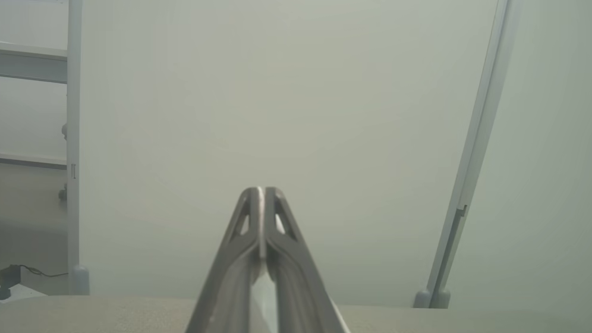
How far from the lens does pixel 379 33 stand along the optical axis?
700 mm

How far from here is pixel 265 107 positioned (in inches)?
26.93

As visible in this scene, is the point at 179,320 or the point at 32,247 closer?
the point at 179,320

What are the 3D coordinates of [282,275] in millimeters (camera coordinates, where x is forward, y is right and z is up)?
(71, -3, -27)

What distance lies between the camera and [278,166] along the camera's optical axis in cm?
71.7

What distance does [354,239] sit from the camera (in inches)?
31.19

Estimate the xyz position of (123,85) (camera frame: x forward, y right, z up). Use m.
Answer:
(0.616, -0.382, 0.180)

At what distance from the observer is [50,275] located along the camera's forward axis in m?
1.00

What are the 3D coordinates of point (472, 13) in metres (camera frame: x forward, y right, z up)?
(0.731, 0.419, 0.364)

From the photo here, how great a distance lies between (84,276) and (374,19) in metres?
0.94

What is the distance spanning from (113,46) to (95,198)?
13.91 inches

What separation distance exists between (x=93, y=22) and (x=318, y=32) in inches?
19.29

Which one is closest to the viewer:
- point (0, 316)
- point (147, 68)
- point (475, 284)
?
point (0, 316)

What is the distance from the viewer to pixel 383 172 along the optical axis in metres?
0.77

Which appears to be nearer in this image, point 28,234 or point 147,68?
point 147,68

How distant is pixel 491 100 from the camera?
0.78m

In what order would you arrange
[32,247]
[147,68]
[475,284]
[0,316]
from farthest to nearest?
1. [32,247]
2. [475,284]
3. [147,68]
4. [0,316]

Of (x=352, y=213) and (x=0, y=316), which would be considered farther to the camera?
(x=352, y=213)

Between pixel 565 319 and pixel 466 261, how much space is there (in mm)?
286

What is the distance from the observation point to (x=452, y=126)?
0.78 m

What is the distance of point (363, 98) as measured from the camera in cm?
72.4

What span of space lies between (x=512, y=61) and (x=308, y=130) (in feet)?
1.79

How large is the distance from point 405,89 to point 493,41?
9.78 inches
